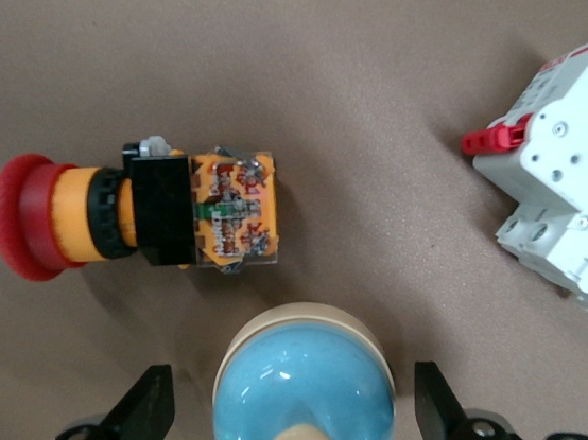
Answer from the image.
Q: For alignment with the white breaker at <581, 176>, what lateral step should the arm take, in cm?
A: right by 8.1
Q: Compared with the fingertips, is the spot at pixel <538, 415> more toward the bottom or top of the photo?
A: bottom
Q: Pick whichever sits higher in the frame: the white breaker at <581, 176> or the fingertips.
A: the white breaker at <581, 176>
